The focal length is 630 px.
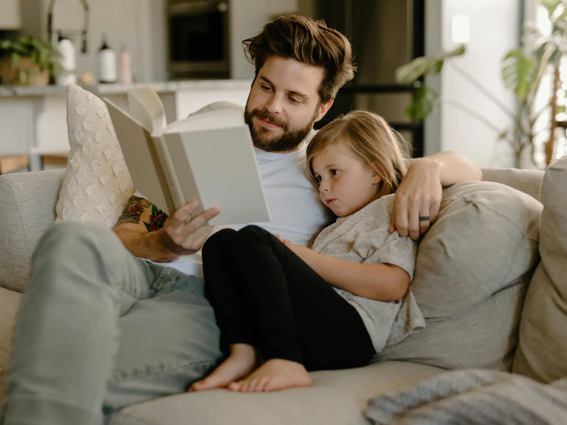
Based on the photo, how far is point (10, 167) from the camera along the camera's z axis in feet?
9.72

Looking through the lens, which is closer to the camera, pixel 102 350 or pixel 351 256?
pixel 102 350

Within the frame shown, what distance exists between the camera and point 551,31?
11.7 ft

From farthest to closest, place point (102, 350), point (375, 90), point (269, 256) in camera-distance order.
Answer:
point (375, 90)
point (269, 256)
point (102, 350)

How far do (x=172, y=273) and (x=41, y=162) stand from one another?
2181 mm

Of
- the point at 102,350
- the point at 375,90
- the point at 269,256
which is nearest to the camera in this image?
the point at 102,350

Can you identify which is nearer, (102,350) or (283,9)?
(102,350)

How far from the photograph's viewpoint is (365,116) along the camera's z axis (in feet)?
5.13

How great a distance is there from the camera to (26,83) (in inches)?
127

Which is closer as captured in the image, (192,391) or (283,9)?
(192,391)

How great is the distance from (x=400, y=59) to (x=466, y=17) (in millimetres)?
486

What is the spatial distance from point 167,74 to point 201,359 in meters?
4.25

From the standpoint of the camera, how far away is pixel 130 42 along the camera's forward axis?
15.8 ft

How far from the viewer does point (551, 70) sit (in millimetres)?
4036

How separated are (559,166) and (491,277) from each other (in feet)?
0.80

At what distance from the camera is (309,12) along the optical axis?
4.81 m

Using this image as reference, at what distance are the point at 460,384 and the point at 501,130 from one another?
363cm

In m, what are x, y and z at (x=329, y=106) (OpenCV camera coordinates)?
(0.14, -0.31, 1.84)

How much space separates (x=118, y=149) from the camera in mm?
1874

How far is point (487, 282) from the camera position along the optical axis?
4.04ft

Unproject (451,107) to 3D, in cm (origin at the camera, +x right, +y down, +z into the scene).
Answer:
(112, -70, 420)

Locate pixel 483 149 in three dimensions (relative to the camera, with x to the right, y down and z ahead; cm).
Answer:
(138, -44, 433)

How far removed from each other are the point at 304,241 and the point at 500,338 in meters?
0.54
